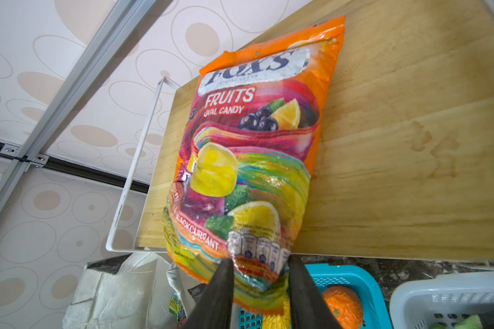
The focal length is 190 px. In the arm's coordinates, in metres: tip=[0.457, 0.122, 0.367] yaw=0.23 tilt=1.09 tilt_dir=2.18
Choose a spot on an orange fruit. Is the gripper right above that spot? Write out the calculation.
Orange fruit: pixel (343, 301)
Where the gripper would land: (258, 265)
Offset right in the image ~ -0.041 m (measured in the arm's xy plane; from this camera angle, the point appears right of the landing spot)
Offset up in the image ~ -0.047 m
Image right, in the arm's axes = (cos(yaw), sin(yaw)) = (cos(0.23), sin(0.23)) = (0.974, 0.228)
Image up, in the arm's axes = (-sin(yaw), cos(yaw)) = (-0.228, 0.974)
Move = offset right * image right + offset up * image up = -0.041 * (0.974, 0.228) + (-0.047) * (-0.228, 0.974) = (-0.029, -0.055) m
Goal = tip + move = (0.457, 0.122) + (-0.029, -0.055) = (0.428, 0.067) m
Distance to move = sqrt((-0.029)**2 + (-0.055)**2) = 0.062 m
Lined up (within 0.02 m)? 0.062 >= 0.02, so no
